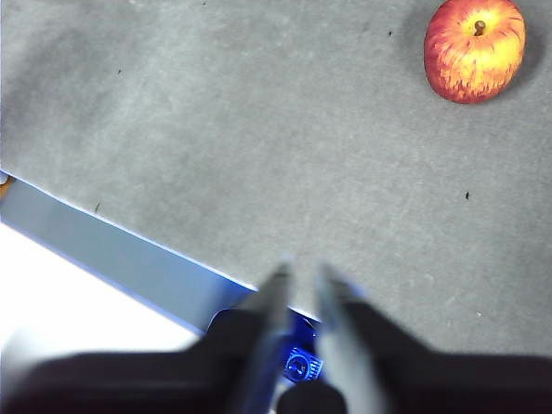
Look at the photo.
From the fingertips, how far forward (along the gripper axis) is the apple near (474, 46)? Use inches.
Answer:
7 inches
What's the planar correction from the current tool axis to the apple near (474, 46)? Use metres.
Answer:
right: 0.11 metres, up: 0.06 metres
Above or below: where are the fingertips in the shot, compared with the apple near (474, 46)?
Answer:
below
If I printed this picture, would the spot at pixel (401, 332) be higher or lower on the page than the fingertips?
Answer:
lower
